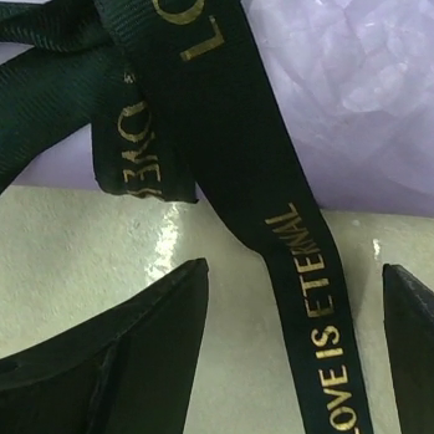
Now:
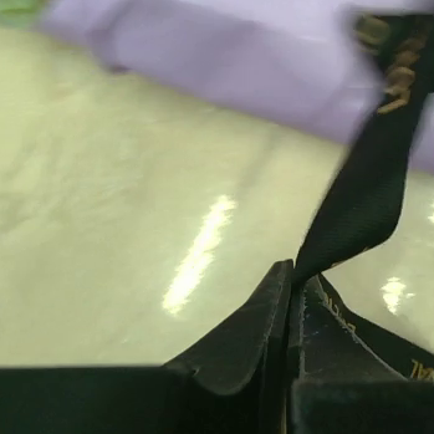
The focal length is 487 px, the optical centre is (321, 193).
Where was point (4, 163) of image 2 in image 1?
out of view
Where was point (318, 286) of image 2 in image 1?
on the gripper
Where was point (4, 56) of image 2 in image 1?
out of view
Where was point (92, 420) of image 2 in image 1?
on the gripper
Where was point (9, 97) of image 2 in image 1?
out of view
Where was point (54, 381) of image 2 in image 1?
on the gripper
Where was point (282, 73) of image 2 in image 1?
out of view
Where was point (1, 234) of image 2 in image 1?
out of view
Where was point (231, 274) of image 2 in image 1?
hidden
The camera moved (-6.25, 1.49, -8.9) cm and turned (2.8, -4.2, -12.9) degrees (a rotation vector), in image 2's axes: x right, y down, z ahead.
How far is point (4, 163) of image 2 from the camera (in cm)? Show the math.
Same point in image 1: out of view, so can't triangulate
Depth ~ 25.4 cm
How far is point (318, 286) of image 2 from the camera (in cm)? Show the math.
Same point in image 1: it moves with the camera, so can't triangulate
Depth ~ 12.1 cm
